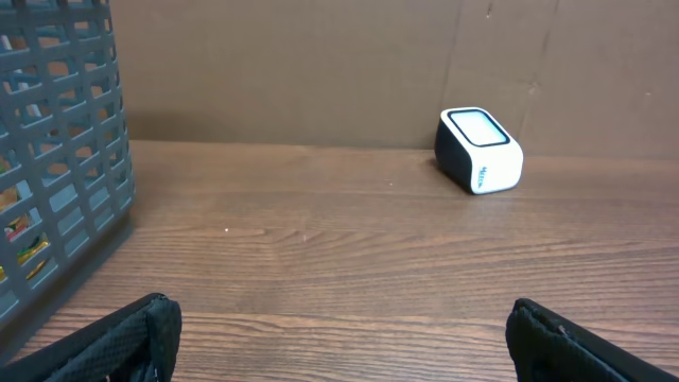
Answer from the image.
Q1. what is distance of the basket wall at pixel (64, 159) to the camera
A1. I'd estimate 0.266 metres.

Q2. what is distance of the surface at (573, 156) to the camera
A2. I'd estimate 0.618 metres.

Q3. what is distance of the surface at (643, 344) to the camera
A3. I'd estimate 0.284 metres.

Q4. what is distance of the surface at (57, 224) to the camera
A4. I'd estimate 0.269 metres.

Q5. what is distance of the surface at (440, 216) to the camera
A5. I'd estimate 0.439 metres.

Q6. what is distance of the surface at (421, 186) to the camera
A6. I'd estimate 0.507 metres.

